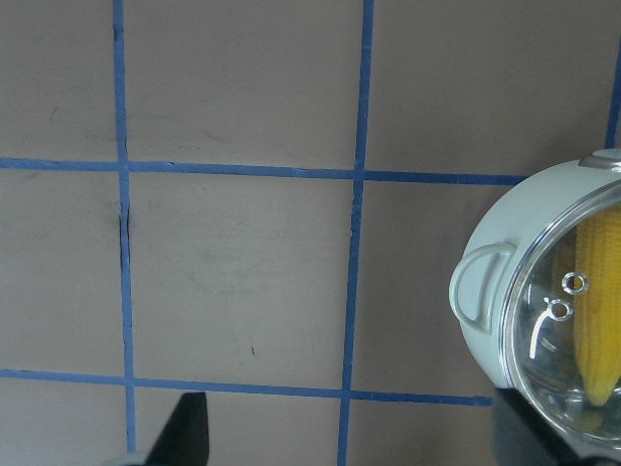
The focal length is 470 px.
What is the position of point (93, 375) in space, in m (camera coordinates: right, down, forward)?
(-0.241, 0.158, 0.515)

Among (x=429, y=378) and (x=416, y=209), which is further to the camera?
(x=429, y=378)

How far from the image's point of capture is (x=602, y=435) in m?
0.392

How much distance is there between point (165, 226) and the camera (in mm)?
482

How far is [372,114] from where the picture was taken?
0.453 meters

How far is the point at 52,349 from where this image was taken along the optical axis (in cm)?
51.2

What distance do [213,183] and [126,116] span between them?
4.29 inches

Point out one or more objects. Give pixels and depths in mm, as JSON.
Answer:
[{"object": "pot", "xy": [488, 252], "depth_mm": 351}]

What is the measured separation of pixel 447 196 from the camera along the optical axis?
1.519 feet

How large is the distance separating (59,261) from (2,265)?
0.064 metres

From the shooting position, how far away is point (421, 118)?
17.77 inches

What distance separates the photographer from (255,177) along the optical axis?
46.8 centimetres

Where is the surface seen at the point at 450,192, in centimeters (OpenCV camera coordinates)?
(13.9, -4.0, 46.2)

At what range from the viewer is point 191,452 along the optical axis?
12.7cm

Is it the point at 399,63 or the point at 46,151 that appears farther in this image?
the point at 46,151

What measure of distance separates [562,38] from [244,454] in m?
0.538

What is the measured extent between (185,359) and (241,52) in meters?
0.324
